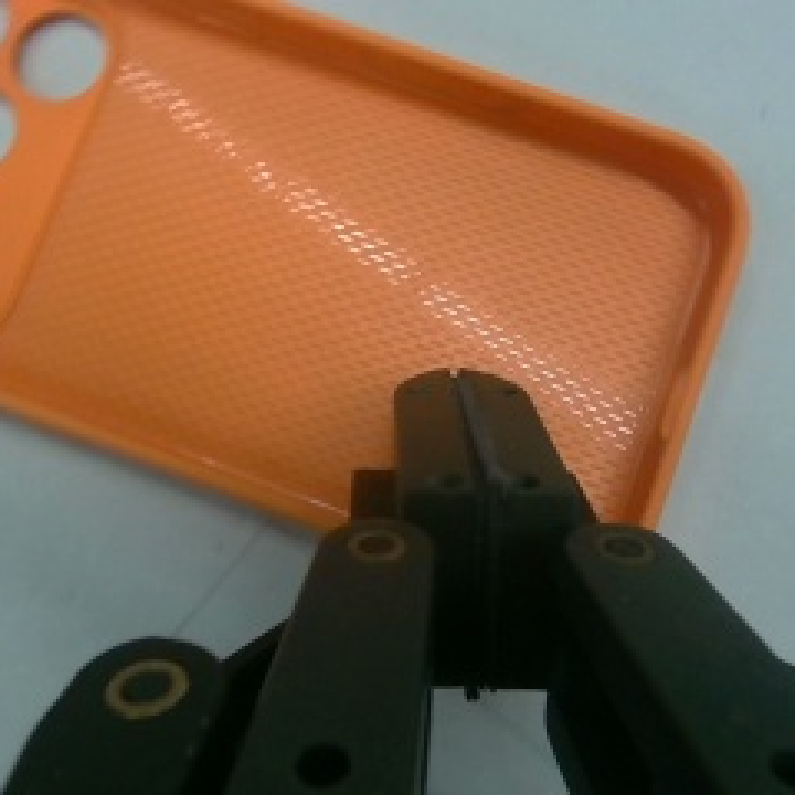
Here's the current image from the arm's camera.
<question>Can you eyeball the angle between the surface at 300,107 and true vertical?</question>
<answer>90°.</answer>
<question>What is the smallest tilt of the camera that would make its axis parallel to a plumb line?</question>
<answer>7°.</answer>
